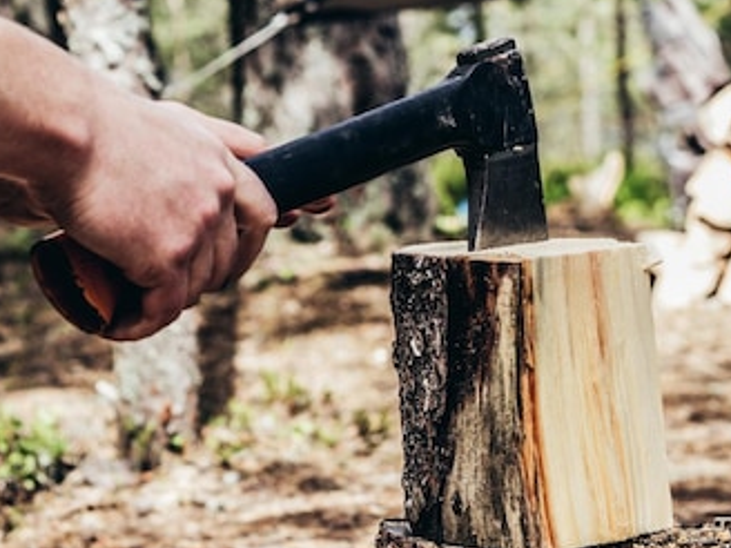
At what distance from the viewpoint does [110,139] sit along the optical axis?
3.31 ft

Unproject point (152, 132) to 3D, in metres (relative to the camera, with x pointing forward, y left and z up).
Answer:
(1.05, 0.16, 0.10)

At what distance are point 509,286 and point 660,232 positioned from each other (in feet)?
18.7

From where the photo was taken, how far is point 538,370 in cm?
174

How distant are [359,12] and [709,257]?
2.75 meters

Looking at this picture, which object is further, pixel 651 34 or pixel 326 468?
pixel 651 34

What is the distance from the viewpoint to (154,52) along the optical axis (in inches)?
162

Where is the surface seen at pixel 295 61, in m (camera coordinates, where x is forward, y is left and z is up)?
(6.15, 0.30, 0.92)

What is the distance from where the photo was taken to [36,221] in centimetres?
116

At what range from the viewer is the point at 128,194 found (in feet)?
3.38

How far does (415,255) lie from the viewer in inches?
72.8

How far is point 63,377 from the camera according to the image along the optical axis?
5209 millimetres

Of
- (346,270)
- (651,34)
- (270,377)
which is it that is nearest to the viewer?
(270,377)

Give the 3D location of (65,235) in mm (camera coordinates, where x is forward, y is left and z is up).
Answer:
(1140, 240, 31)

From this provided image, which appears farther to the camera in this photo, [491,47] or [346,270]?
[346,270]

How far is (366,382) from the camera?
500 centimetres

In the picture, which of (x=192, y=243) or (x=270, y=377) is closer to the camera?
(x=192, y=243)

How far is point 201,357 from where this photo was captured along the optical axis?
5155 mm

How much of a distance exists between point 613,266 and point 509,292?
0.14m

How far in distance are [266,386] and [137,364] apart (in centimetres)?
72

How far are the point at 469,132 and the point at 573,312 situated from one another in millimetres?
269

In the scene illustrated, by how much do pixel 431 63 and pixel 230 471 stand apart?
31.7 metres

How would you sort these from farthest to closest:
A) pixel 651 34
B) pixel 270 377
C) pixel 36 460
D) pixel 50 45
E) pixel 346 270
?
1. pixel 651 34
2. pixel 346 270
3. pixel 270 377
4. pixel 36 460
5. pixel 50 45
